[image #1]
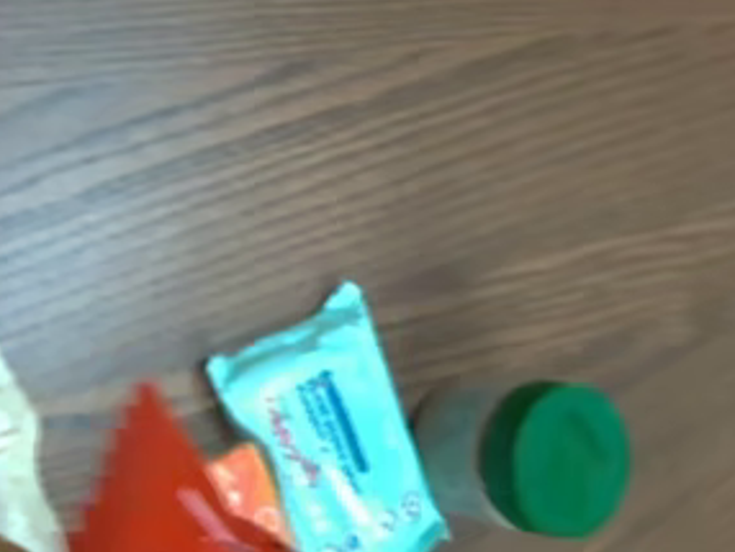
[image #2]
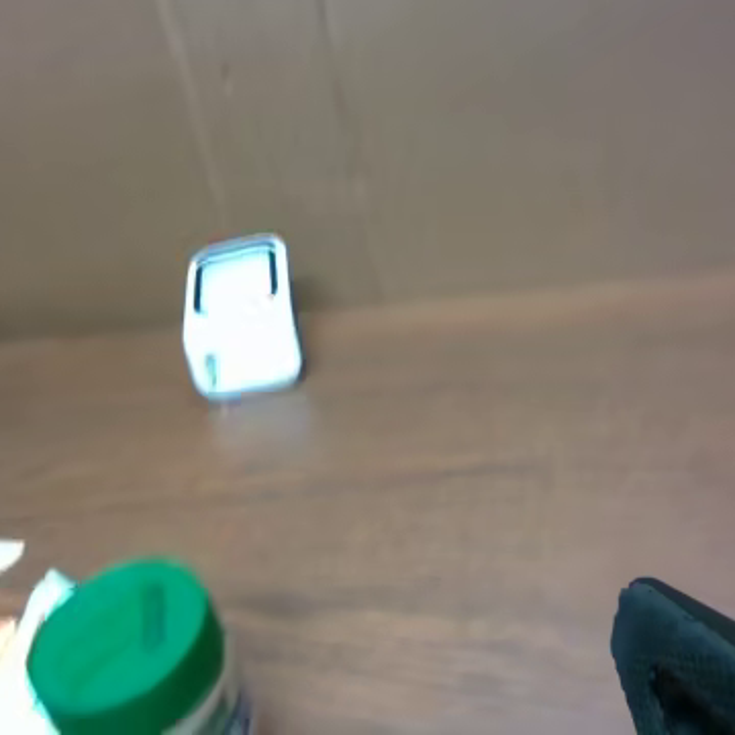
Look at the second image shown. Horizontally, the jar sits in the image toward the left.
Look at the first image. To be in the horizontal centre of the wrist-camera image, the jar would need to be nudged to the left.
